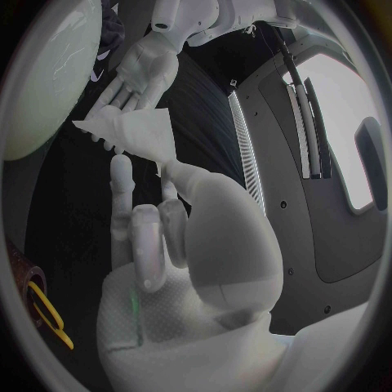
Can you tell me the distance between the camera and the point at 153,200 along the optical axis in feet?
1.933

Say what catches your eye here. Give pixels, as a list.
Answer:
- mask [135, 131]

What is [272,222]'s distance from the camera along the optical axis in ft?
3.318

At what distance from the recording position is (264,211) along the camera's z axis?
3.708 ft
